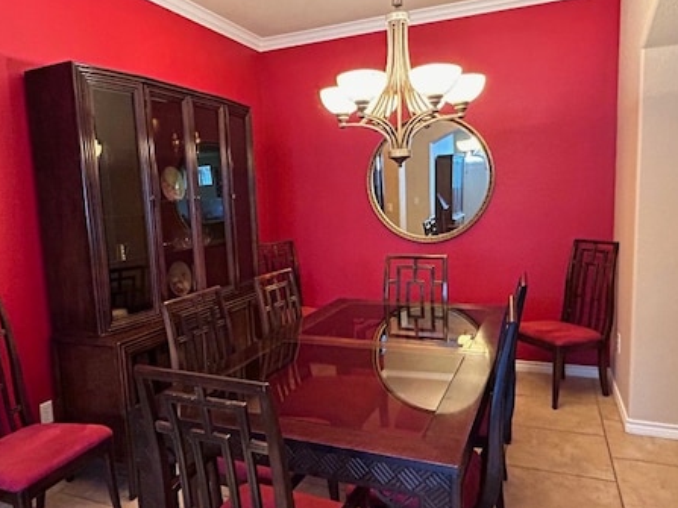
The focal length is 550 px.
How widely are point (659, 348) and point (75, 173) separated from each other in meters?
3.06

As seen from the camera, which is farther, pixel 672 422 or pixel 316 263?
pixel 316 263

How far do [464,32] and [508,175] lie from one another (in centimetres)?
107

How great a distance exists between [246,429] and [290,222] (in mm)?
3518

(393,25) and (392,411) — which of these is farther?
(393,25)

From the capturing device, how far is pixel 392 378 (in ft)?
6.42

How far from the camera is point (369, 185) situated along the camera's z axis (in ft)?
14.2

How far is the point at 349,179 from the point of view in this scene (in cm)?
439

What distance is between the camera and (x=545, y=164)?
3906mm

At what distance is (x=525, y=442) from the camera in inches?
119

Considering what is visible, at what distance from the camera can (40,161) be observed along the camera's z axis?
8.20ft

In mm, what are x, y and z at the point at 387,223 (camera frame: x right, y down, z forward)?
(371, -236, 4299)

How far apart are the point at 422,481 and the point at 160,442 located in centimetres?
66

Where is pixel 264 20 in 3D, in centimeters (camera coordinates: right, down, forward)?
(-55, -170, 398)

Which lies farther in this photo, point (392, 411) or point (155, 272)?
point (155, 272)

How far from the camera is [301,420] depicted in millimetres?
1589

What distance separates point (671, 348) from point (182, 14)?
3.52 metres

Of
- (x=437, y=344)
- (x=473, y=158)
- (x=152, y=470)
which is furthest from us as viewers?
(x=473, y=158)

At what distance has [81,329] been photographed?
252 cm

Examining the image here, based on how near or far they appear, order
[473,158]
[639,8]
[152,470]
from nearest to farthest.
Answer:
1. [152,470]
2. [639,8]
3. [473,158]

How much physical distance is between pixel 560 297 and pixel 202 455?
3339mm

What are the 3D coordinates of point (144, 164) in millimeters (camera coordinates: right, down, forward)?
(-980, -450, 2694)

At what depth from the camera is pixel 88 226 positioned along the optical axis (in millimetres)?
2426
